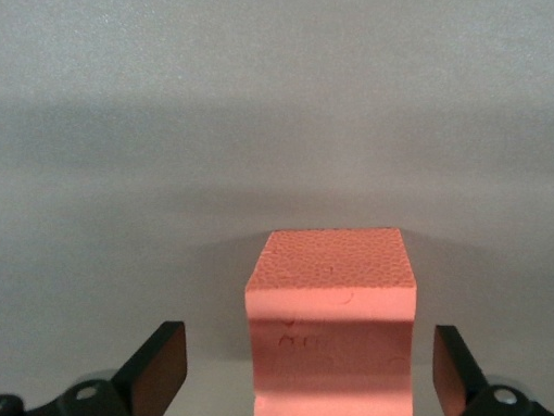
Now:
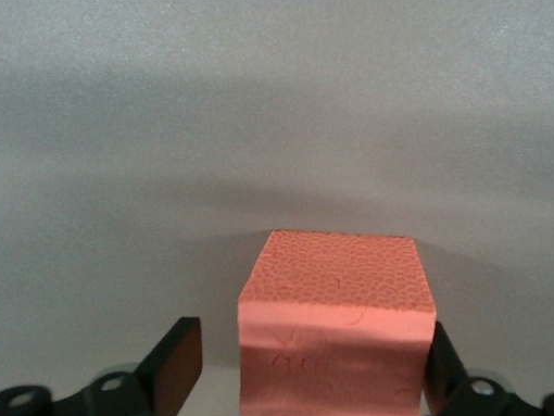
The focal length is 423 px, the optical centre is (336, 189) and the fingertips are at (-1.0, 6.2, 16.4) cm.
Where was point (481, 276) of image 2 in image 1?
[464, 257]
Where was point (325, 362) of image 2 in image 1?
[325, 339]
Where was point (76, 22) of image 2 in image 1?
[83, 60]
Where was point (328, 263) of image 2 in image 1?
[322, 254]
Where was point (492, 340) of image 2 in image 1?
[480, 315]
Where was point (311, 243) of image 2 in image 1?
[307, 239]
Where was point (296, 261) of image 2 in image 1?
[293, 255]
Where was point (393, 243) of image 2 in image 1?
[381, 234]
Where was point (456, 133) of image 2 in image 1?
[428, 130]
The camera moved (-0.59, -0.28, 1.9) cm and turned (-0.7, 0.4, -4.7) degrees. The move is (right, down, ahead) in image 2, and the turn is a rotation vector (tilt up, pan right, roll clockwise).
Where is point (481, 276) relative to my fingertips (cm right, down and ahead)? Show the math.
Match in image 1: (464, 257)
Lens distortion: small
Corrected for the turn = (464, 257) rotated by (0.7, -0.4, 4.7) degrees = (455, 262)
Disparity in x = 455 - 481 = -26 px
Pixels from centre = 455 - 336 = 119 px
Depth = (focal length * move right - pixels from centre * move ahead) / disparity = (423 * (-0.59) - 119 * 1.9) / (-26) = (-249.57 - 226.1) / (-26) = -475.67 / (-26) = 18.3 cm
Right of the camera = (x - centre x) * depth / focal length = (481 - 336) * 18.3 / 423 = 6.3 cm
Down from the camera = (y - centre y) * depth / focal length = (276 - 189) * 18.3 / 423 = 3.8 cm
Offset = (right, down, depth) - fingertips = (6.3, 3.8, 18.3) - (-1.0, 6.2, 16.4) = (7.3, -2.4, 1.9) cm
Between the fingers? no
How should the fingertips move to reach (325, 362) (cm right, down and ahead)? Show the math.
Match in image 1: (325, 339)
Lens distortion: small
Corrected for the turn = (325, 339) rotated by (0.7, -0.4, 4.7) degrees = (310, 332)
Disparity in y = 332 - 362 = -30 px
Pixels from centre = 332 - 189 = 143 px
Depth = (focal length * move down - pixels from centre * move ahead) / disparity = (423 * (-0.28) - 143 * 1.9) / (-30) = (-118.44 - 271.7) / (-30) = -390.14 / (-30) = 13.0 cm
Right of the camera = (x - centre x) * depth / focal length = (325 - 336) * 13.0 / 423 = -0.3 cm
Down from the camera = (y - centre y) * depth / focal length = (362 - 189) * 13.0 / 423 = 5.3 cm
Offset = (right, down, depth) - fingertips = (-0.3, 5.3, 13.0) - (-1.0, 6.2, 16.4) = (0.7, -0.9, -3.4) cm
Between the fingers? maybe
